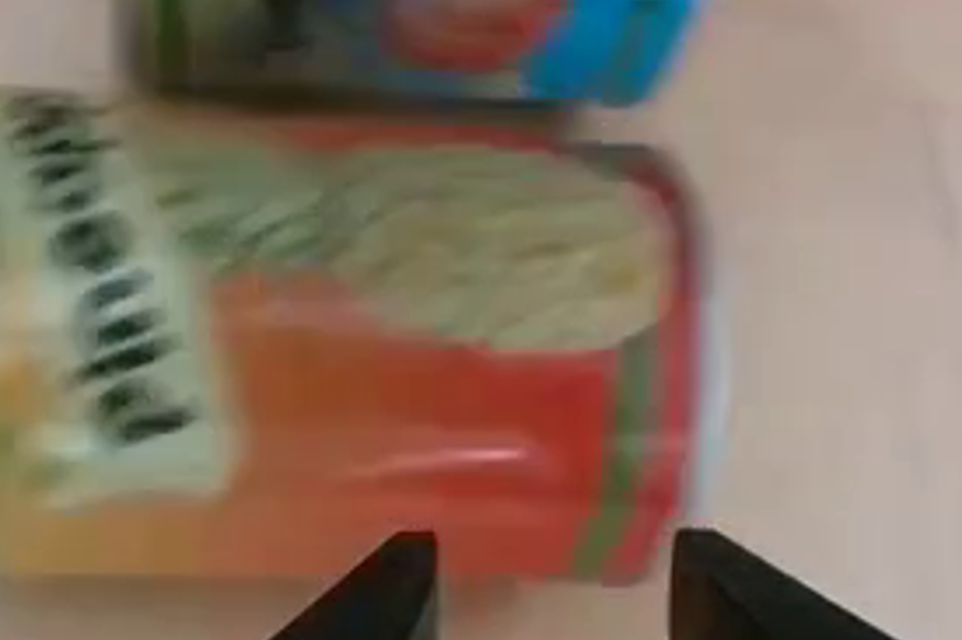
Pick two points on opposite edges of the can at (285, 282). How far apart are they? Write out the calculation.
Real size ≈ 6.1 cm
Edges: (282, 575), (287, 117)
Apparent size = √((287 − 282)² + (575 − 117)²) = 458 px
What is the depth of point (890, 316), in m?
0.24
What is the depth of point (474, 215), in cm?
14.8
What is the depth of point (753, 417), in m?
0.22
